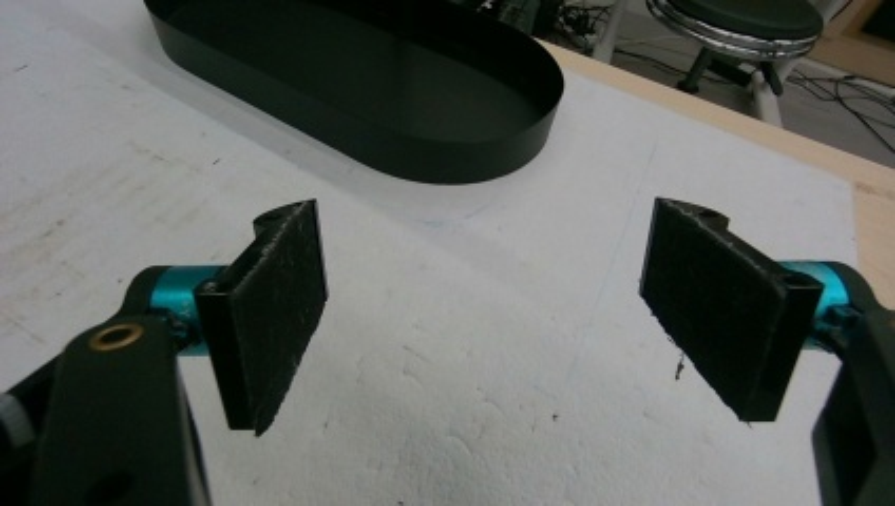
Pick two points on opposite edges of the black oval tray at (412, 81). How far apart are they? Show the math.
Real size ≈ 20.5 cm
Edges: (229, 91), (562, 91)
Size in the image = 562 - 229 = 333 px
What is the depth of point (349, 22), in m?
0.364
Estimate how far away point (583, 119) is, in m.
0.312
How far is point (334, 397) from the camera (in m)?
0.172
